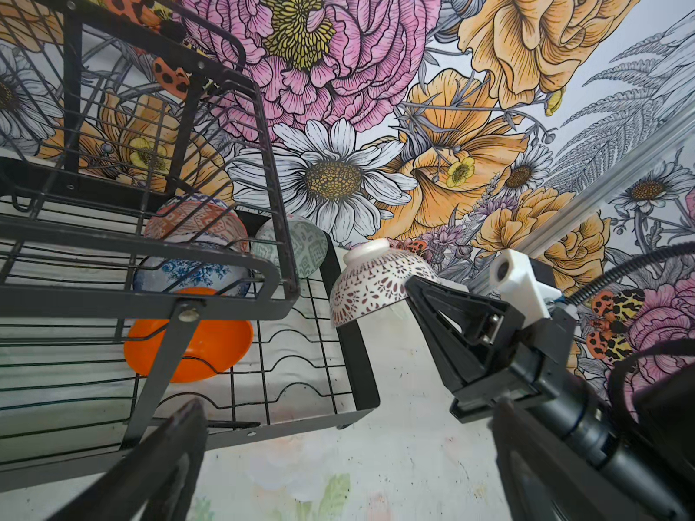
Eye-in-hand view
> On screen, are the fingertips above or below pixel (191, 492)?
Above
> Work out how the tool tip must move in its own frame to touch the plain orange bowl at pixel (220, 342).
Left by 146 millimeters, down by 143 millimeters, forward by 185 millimeters
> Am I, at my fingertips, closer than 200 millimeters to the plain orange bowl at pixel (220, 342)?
No
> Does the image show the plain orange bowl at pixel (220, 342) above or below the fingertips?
Above
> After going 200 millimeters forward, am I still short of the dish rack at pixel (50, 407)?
No
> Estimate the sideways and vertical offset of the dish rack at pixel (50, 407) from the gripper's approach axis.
Left by 257 millimeters, down by 135 millimeters
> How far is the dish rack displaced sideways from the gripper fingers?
Left by 257 millimeters
